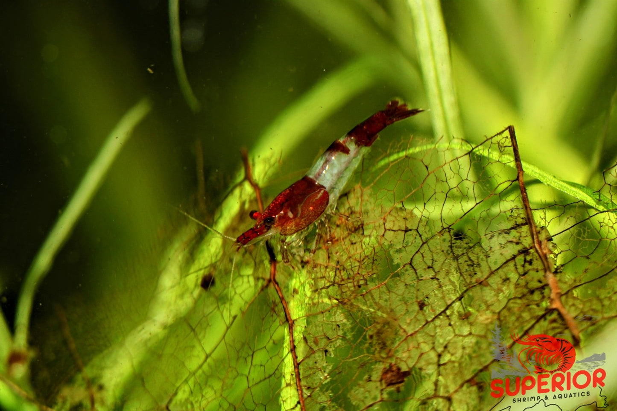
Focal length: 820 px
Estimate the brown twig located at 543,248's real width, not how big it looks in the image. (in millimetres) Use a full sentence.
Edge to edge, the brown twig located at 543,248 spans 1 mm.

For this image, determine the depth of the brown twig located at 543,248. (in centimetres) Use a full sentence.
Seen from the camera, the brown twig located at 543,248 lies at a depth of 7.5 cm.

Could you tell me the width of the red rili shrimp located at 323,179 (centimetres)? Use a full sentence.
From the image, the width of the red rili shrimp located at 323,179 is estimated at 0.4 cm.

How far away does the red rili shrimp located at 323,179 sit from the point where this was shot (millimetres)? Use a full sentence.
The range from the camera to the red rili shrimp located at 323,179 is 84 mm.

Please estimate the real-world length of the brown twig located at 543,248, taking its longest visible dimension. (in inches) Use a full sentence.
Measured end to end, the brown twig located at 543,248 is approximately 0.8 in.

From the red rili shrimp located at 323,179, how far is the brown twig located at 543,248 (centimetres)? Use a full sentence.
The estimated distance from the brown twig located at 543,248 to the red rili shrimp located at 323,179 is 2.3 cm.

